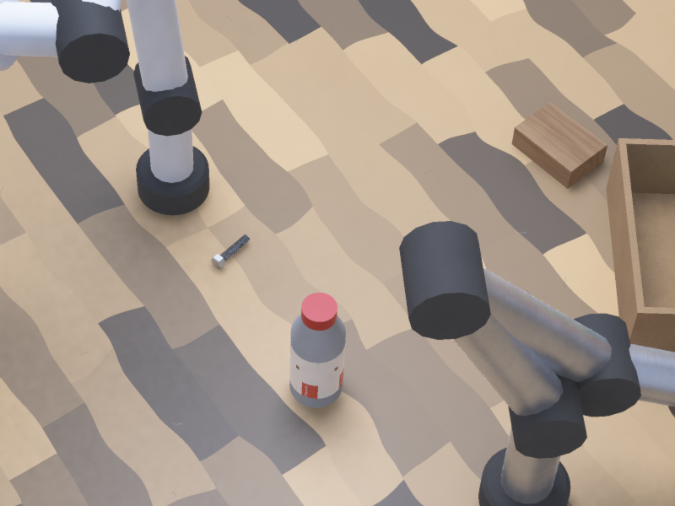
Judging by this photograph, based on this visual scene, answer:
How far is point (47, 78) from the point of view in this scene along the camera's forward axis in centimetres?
176.8

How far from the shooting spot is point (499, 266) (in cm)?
164.5

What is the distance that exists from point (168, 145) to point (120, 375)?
216mm

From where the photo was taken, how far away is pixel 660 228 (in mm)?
1675

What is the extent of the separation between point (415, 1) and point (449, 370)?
46.4cm

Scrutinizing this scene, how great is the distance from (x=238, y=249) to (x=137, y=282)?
0.098m

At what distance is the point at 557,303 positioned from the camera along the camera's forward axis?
1621 millimetres

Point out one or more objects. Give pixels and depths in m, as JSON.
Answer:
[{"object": "bolt", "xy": [229, 252], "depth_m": 1.632}, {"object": "block", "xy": [559, 144], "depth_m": 1.703}]

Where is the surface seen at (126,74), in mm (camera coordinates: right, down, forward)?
(-213, -180, 1775)

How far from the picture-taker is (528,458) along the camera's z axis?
1398mm

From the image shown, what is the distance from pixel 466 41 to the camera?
1.818 m

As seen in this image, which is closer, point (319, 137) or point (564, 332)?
point (564, 332)

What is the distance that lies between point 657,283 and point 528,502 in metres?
0.291

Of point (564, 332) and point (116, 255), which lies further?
point (116, 255)

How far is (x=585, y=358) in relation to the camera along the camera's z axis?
1341 mm

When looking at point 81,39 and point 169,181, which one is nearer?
point 81,39

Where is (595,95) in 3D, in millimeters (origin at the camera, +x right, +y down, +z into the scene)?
(261, -159, 1779)

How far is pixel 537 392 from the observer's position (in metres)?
1.319
